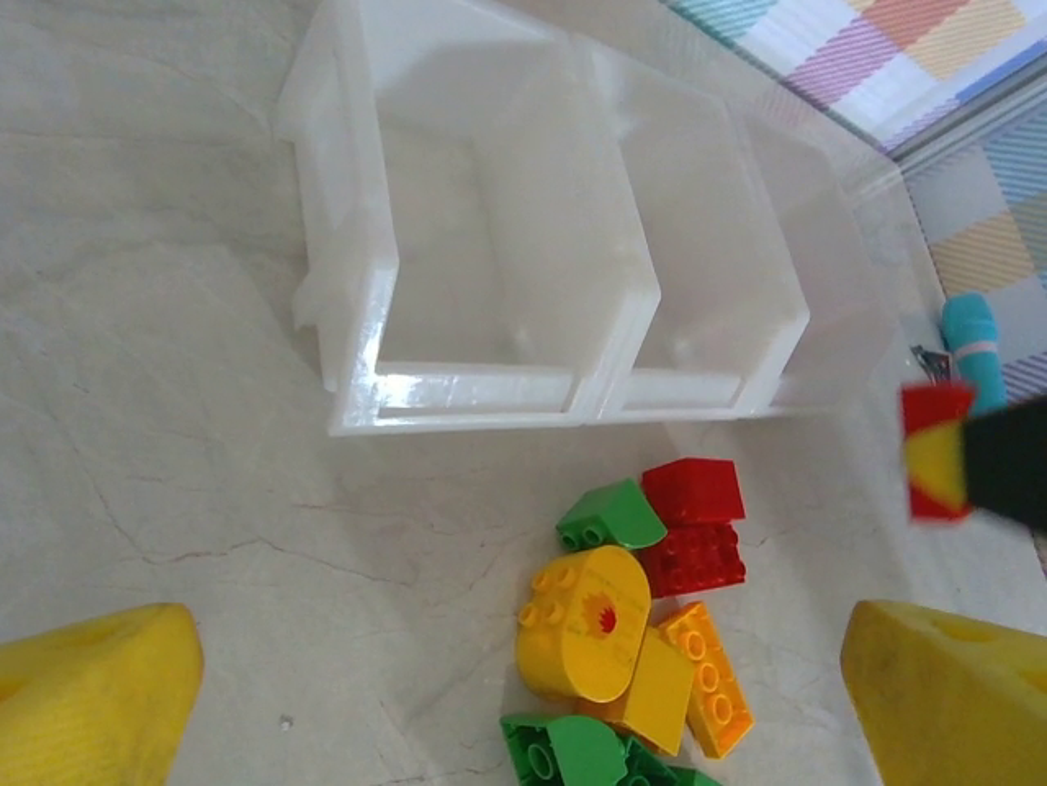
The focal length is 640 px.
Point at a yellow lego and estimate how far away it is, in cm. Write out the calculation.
Location: (583, 621)
Edge pixels: (564, 698), (599, 547)
Size in pixels = √((599 - 564)² + (698 - 547)²) = 155 px
Actual size ≈ 6.0 cm
Distance = focal length × actual size / size in pixels = 640 × 6.0 / 155 = 24.8 cm
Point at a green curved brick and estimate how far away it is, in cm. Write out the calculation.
Location: (615, 514)
Edge pixels: (560, 535), (651, 509)
Size in pixels = √((651 - 560)² + (535 - 509)²) = 95 px
Actual size ≈ 4.3 cm
Distance = focal length × actual size / size in pixels = 640 × 4.3 / 95 = 29.0 cm
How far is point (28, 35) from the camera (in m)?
0.24
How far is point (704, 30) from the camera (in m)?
0.63
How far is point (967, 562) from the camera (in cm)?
53.6
